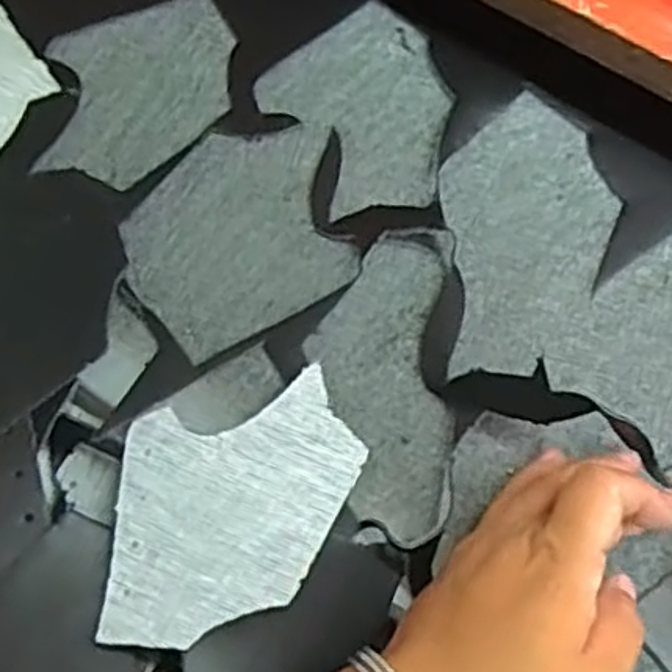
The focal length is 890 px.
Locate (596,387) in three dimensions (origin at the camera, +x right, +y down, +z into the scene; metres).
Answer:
(0.125, 0.025, 0.429)

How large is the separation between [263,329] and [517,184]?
6.19 inches

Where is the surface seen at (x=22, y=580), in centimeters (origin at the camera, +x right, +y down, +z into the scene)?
(-13.8, 10.8, 39.7)

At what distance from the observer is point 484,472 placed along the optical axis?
0.410 m

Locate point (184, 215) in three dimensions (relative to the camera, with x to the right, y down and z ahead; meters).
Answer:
(-0.078, -0.062, 0.456)

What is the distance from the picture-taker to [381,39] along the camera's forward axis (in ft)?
1.656

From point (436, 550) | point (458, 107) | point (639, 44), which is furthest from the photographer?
point (458, 107)

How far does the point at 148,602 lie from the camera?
0.386 metres

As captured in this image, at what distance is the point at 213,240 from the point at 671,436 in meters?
0.242

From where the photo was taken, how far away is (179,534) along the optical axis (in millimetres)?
397

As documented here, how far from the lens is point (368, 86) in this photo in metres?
0.492

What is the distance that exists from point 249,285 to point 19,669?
0.653ft

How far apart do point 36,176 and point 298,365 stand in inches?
6.67

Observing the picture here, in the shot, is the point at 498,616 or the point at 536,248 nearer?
the point at 498,616

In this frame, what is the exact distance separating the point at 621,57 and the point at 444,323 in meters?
0.159

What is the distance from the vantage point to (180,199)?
45.9 centimetres

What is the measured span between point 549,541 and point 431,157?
0.732 ft

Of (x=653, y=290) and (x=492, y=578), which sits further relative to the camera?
(x=653, y=290)

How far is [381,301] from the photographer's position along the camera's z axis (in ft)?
1.450

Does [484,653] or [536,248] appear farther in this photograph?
[536,248]

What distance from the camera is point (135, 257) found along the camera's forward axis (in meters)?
0.443

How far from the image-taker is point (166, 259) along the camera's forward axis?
44.7 cm

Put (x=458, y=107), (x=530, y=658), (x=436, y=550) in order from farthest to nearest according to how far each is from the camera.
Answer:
(x=458, y=107) > (x=436, y=550) > (x=530, y=658)
